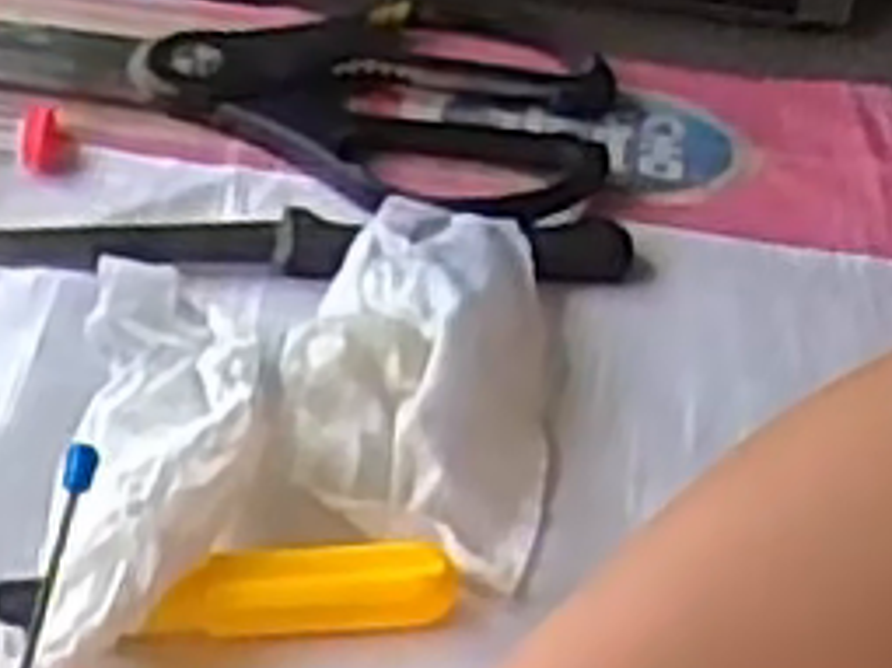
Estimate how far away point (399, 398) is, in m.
0.472
